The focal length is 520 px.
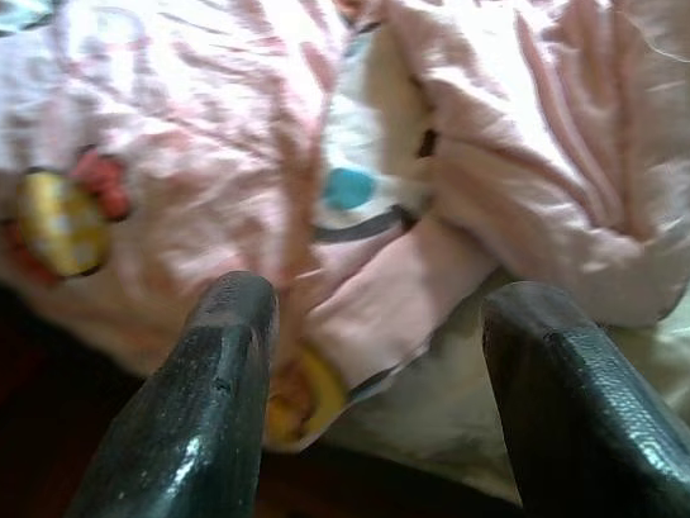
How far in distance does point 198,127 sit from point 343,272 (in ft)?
0.491

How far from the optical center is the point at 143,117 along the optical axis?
13.00 inches

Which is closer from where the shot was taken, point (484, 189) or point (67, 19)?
point (484, 189)

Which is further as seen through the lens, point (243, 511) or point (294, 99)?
point (294, 99)

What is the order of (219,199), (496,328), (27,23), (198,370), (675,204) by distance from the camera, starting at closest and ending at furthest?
(198,370)
(496,328)
(675,204)
(219,199)
(27,23)

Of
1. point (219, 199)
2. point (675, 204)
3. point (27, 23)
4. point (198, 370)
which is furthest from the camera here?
point (27, 23)

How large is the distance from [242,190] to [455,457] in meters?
0.225

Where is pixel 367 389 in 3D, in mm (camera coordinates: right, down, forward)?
(11, 65, 250)

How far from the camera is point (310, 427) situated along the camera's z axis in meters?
0.262

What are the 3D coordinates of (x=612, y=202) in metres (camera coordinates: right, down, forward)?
(0.130, -0.028, 0.247)

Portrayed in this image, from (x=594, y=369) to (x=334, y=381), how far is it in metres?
0.195

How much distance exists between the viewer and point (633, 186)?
0.246 m

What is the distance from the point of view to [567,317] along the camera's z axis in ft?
0.250

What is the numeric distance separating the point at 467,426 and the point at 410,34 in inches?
9.17

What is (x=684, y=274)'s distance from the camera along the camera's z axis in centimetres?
25.0

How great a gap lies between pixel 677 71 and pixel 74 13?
15.60 inches

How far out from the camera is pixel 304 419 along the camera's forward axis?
26.2 centimetres

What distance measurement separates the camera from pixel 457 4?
0.285 metres

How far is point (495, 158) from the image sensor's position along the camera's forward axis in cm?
24.4

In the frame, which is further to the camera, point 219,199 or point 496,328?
point 219,199

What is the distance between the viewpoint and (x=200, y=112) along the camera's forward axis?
0.331 meters

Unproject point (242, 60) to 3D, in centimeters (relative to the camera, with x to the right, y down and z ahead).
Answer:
(-7.2, -13.7, 35.3)

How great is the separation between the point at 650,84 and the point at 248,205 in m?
0.221
